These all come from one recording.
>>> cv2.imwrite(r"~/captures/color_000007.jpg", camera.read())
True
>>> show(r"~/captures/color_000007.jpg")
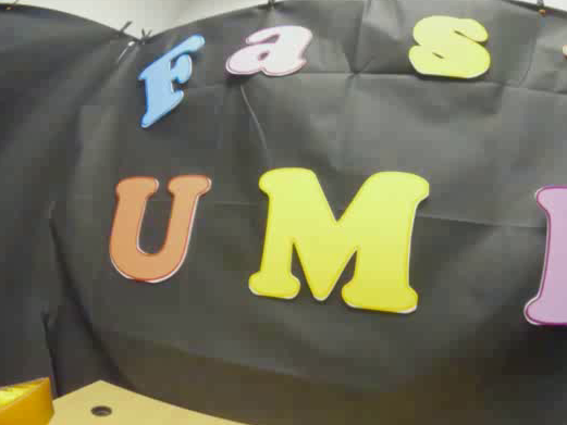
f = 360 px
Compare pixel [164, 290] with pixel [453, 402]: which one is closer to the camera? pixel [453, 402]
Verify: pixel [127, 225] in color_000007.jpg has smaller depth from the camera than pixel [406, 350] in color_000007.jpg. no
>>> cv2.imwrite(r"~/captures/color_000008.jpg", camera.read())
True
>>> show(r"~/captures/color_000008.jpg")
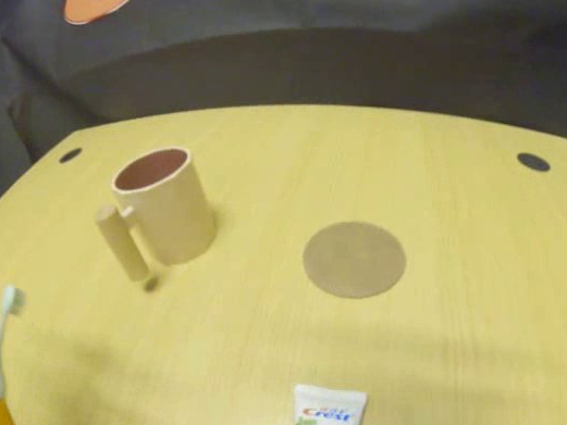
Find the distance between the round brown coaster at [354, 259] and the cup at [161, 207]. 17.7 cm
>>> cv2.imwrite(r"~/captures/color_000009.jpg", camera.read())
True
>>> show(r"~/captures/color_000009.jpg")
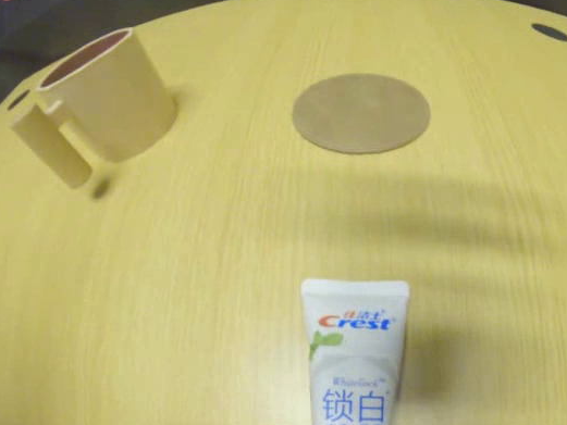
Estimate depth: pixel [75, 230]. 22.9 cm
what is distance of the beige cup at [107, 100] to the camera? 20.2 cm
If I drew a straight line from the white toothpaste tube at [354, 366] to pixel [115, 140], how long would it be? 23.1 cm
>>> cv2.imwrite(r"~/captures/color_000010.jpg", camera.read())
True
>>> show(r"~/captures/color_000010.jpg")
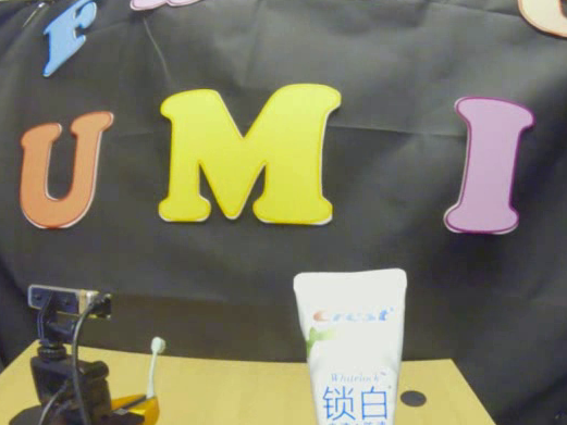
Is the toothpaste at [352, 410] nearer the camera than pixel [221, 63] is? yes
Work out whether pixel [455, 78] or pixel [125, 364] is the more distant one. pixel [125, 364]
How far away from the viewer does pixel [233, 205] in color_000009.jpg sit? 20.1 cm
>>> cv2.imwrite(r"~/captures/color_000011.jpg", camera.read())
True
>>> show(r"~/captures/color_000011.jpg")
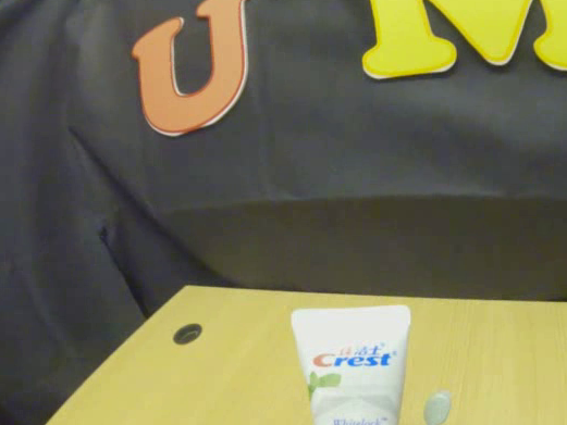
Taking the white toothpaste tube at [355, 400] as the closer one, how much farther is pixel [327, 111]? 37.1 cm
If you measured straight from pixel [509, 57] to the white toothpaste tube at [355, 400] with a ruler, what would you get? 42.1 cm
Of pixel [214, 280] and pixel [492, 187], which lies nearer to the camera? pixel [492, 187]
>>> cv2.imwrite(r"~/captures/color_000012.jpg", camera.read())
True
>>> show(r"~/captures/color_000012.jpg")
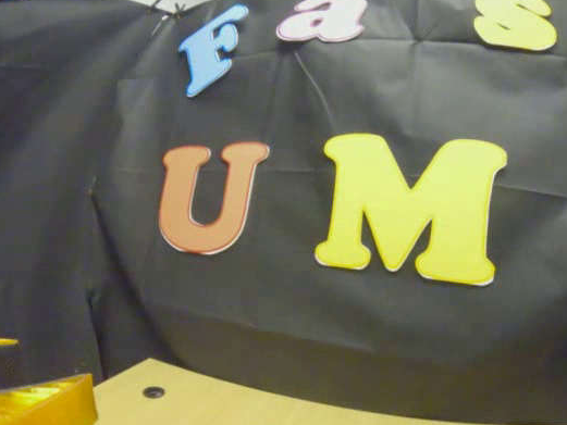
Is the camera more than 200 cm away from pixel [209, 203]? no
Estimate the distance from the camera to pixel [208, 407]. 64.5 cm
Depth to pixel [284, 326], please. 71.9 cm
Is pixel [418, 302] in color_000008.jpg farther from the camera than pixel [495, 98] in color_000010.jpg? no
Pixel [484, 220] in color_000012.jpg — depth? 56.7 cm
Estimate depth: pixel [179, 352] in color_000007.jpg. 76.3 cm
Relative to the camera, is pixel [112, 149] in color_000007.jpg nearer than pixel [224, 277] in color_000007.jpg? no
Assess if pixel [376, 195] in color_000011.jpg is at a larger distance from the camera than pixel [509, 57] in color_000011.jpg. yes
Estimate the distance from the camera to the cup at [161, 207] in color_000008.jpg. 28.6 cm
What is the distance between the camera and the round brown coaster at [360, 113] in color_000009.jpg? 22.3 cm
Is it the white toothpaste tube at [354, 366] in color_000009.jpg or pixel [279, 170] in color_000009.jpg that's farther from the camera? pixel [279, 170] in color_000009.jpg
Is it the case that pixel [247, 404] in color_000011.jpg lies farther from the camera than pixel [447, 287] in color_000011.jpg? no
